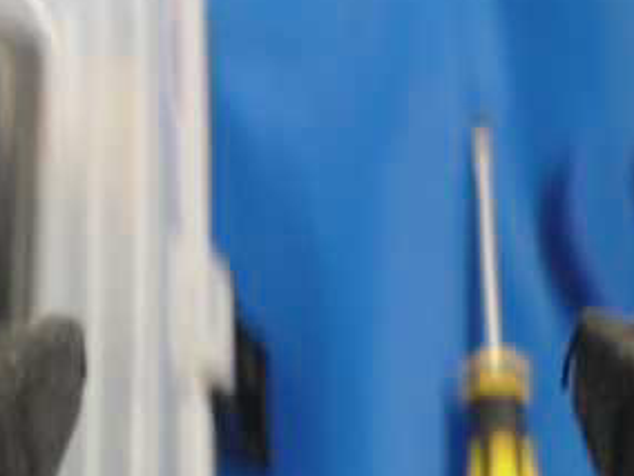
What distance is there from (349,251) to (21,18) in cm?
15.2

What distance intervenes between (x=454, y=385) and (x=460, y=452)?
0.024m

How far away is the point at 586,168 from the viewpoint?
511 mm

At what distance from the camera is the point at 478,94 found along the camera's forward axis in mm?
526

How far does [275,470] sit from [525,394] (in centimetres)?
8.7

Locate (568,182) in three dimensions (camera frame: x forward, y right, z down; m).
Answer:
(0.510, 0.090, -0.020)

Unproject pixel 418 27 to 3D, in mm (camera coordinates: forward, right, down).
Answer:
(538, 38, -79)

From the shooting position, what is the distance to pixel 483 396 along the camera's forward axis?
46.6 centimetres

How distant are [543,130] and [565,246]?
4.6cm

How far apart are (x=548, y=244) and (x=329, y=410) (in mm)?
98

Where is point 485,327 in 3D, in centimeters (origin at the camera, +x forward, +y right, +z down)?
(48.8, 5.8, 3.1)

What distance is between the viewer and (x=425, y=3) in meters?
0.542

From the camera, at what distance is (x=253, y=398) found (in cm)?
46.5

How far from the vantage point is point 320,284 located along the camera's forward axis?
50.0 cm

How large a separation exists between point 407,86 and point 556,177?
0.215 feet

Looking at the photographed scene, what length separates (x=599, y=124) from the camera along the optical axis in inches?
20.39

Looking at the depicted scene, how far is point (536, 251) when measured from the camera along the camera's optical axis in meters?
0.501

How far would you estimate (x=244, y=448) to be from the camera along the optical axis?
0.463 metres
